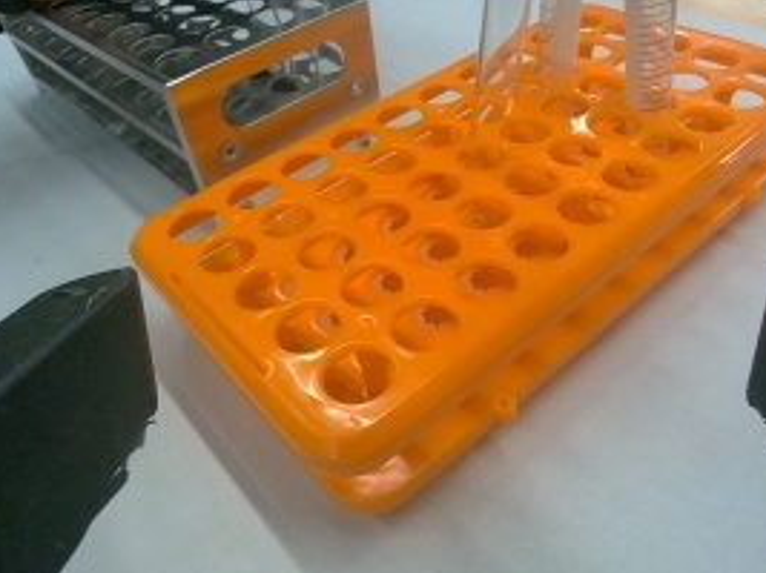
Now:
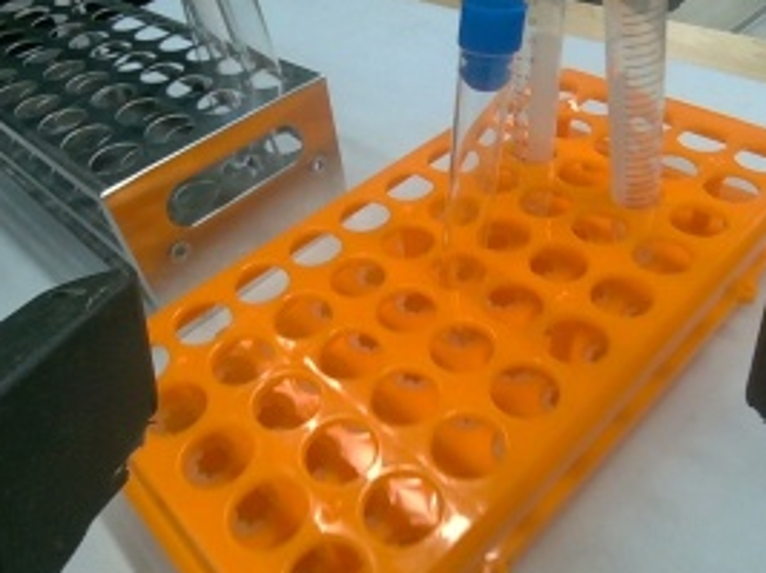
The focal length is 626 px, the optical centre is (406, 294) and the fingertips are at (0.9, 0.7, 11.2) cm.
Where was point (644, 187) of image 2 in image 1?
[656, 94]
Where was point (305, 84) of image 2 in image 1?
[349, 5]
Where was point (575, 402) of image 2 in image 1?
[579, 255]
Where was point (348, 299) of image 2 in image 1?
[383, 176]
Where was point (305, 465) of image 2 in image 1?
[339, 293]
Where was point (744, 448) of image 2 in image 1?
[740, 330]
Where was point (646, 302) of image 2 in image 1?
[651, 179]
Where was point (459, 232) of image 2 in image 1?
[485, 128]
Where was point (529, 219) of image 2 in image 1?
[549, 118]
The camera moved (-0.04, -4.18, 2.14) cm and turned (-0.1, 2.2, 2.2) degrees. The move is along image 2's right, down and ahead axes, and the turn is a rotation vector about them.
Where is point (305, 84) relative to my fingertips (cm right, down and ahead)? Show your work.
In image 1: (349, 5)
Lens distortion: small
Corrected for the turn = (349, 5) rotated by (0.1, -2.2, -2.2) degrees = (313, 5)
Disparity in y = 5 - 84 = -79 px
Pixels from centre = 5 - 294 = -289 px
Depth = (focal length * move down - pixels from centre * move ahead) / disparity = (626 * (-4.18) - (-289) * 2.14) / (-79) = (-2616.68 - (-618.46)) / (-79) = -1998.22 / (-79) = 25.3 cm
Right of the camera = (x - centre x) * depth / focal length = (305 - 406) * 25.3 / 626 = -4.1 cm
Down from the camera = (y - centre y) * depth / focal length = (84 - 294) * 25.3 / 626 = -8.5 cm
From the fingertips = (right, down, depth) - fingertips = (-4.1, -8.5, 25.3) - (0.9, 0.7, 11.2) = (-5.0, -9.2, 14.1) cm
Between the fingers? no
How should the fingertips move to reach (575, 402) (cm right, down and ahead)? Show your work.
In image 1: (579, 255)
Lens distortion: small
Corrected for the turn = (579, 255) rotated by (0.1, -2.2, -2.2) degrees = (552, 248)
Disparity in y = 248 - 402 = -154 px
Pixels from centre = 248 - 294 = -46 px
Depth = (focal length * move down - pixels from centre * move ahead) / disparity = (626 * (-4.18) - (-46) * 2.14) / (-154) = (-2616.68 - (-98.44)) / (-154) = -2518.24 / (-154) = 16.4 cm
Right of the camera = (x - centre x) * depth / focal length = (575 - 406) * 16.4 / 626 = 4.4 cm
Down from the camera = (y - centre y) * depth / focal length = (402 - 294) * 16.4 / 626 = 2.8 cm
From the fingertips = (right, down, depth) - fingertips = (4.4, 2.8, 16.4) - (0.9, 0.7, 11.2) = (3.5, 2.1, 5.2) cm
Between the fingers? no
